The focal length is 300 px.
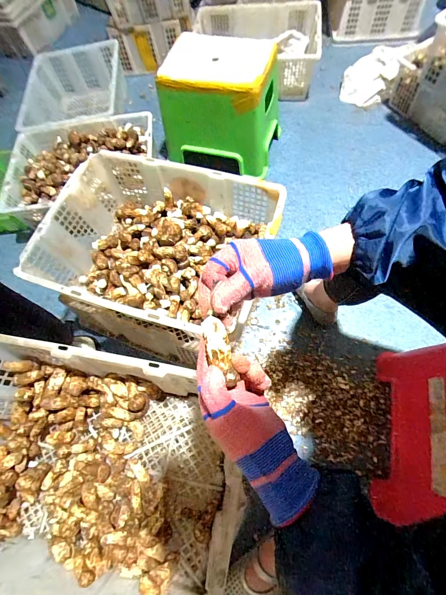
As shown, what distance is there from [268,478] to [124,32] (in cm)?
208.9

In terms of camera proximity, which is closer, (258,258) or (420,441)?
(258,258)

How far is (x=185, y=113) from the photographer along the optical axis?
1000mm

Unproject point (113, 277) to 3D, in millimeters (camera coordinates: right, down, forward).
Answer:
(-267, -48, 723)

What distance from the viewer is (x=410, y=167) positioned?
96.2 centimetres

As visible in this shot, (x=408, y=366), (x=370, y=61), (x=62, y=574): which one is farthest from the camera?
(x=370, y=61)

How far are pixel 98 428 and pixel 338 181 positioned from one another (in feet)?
3.286

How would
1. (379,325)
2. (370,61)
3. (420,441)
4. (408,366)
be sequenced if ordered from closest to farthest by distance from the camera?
(420,441) < (408,366) < (379,325) < (370,61)

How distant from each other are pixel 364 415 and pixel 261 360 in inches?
10.92

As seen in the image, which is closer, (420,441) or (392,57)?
(420,441)

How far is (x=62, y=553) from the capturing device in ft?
1.603

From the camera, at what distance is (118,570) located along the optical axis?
471 mm

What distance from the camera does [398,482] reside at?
58.6 centimetres

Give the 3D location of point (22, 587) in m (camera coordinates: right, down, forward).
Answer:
(-0.289, 0.416, 0.425)

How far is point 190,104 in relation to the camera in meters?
0.952

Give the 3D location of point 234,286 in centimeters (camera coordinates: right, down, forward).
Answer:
(1.2, -1.1, 29.2)

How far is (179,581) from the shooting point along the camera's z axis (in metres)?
0.487

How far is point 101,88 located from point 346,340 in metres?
1.765

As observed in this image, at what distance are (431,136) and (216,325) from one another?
1146 mm

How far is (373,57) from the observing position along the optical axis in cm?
112.9

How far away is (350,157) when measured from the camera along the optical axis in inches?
41.02

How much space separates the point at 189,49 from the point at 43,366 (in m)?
1.087
